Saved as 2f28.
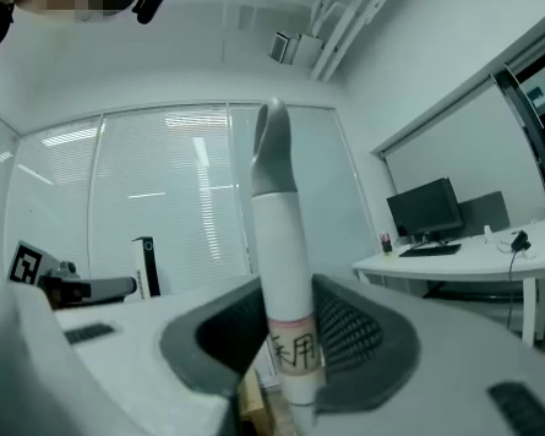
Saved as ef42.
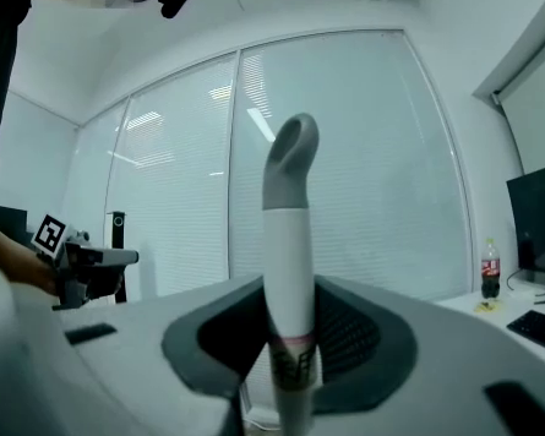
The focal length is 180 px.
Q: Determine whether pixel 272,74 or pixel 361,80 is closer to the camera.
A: pixel 361,80
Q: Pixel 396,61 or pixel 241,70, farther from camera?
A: pixel 241,70
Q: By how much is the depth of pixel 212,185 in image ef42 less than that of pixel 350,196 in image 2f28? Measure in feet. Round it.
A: 2 ft
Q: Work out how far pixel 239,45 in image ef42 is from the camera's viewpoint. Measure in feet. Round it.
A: 3 ft
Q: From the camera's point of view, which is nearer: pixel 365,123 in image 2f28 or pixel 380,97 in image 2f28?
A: pixel 380,97 in image 2f28
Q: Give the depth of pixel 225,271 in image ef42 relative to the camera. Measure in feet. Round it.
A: 3 ft
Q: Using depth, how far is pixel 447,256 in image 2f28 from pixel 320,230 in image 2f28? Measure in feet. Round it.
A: 3 ft
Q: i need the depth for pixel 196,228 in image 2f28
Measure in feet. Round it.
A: 4 ft
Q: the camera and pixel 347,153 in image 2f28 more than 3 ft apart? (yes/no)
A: yes
